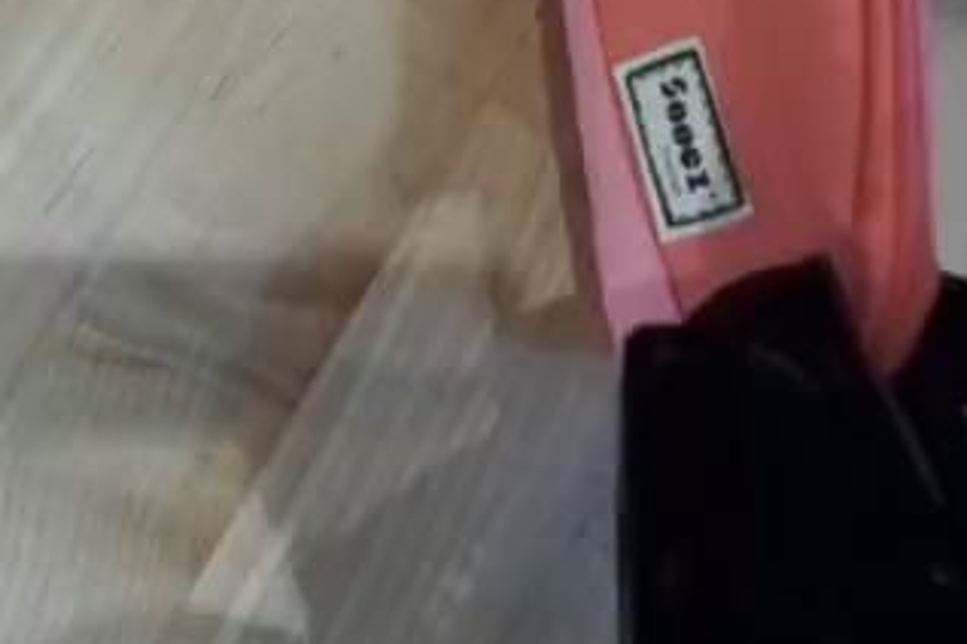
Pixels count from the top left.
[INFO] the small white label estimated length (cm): 3
